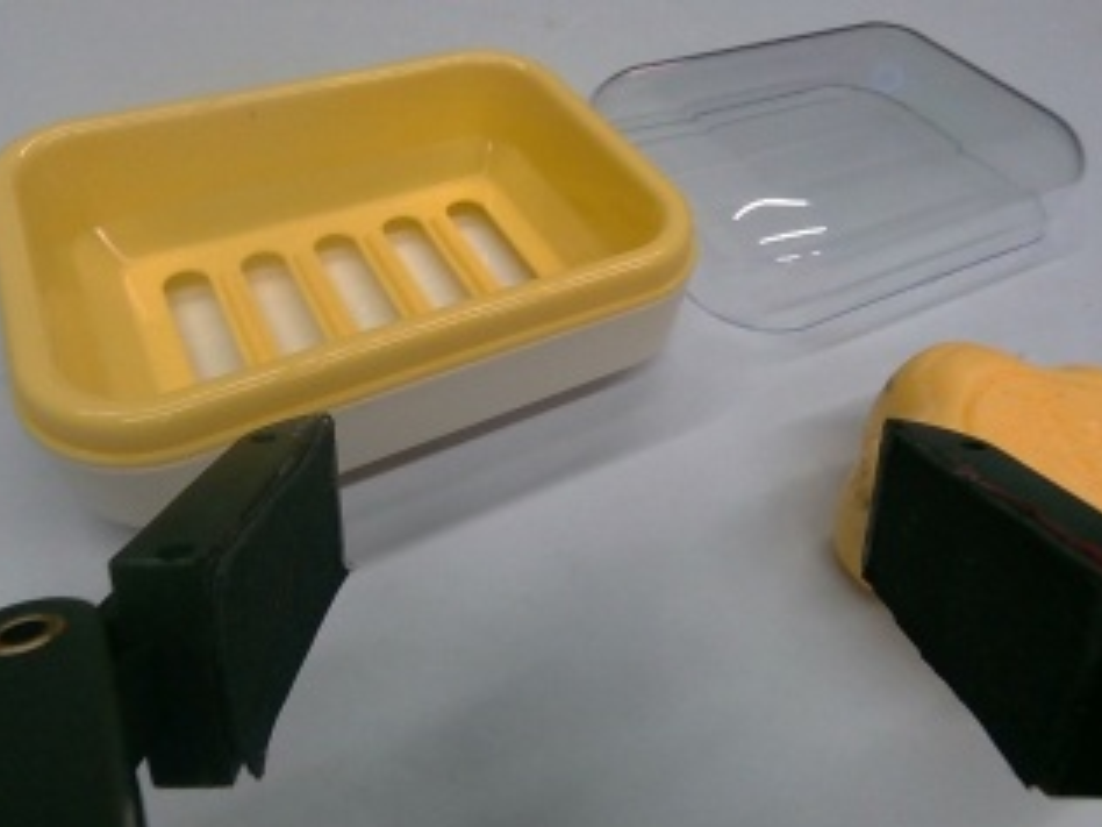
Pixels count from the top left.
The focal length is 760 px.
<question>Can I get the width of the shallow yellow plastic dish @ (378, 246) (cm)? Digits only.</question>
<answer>12.6</answer>
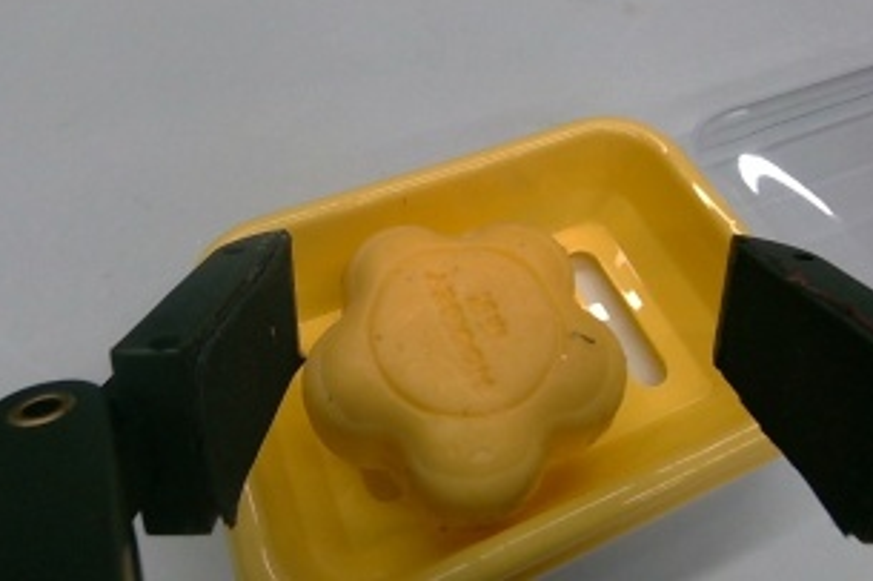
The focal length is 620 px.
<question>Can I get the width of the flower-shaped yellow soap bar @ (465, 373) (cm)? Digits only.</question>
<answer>5.7</answer>
